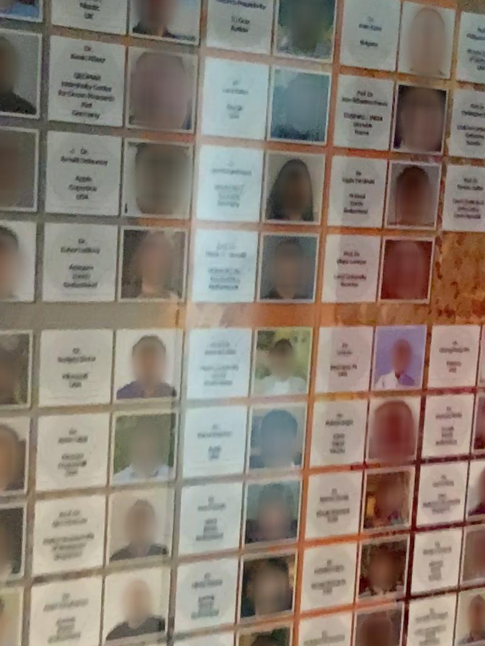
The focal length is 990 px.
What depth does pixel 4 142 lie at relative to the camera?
33.0 inches

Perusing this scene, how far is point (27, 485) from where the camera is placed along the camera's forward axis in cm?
89

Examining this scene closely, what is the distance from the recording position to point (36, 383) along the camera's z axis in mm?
882

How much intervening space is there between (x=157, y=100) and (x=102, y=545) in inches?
16.6

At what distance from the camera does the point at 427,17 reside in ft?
3.47

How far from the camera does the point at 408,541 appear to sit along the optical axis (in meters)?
1.14

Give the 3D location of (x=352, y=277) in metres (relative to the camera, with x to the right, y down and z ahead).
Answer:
(0.11, -0.05, 1.05)

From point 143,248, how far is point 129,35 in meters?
0.19

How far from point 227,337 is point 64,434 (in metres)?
0.19

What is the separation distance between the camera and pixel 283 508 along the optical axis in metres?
1.04

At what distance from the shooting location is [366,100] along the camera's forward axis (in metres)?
1.03

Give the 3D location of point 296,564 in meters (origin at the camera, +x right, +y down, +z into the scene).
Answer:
(0.06, 0.26, 1.06)

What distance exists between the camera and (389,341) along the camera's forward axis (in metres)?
1.09

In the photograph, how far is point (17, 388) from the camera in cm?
87

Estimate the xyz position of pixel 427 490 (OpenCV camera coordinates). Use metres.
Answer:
(0.21, 0.19, 1.14)
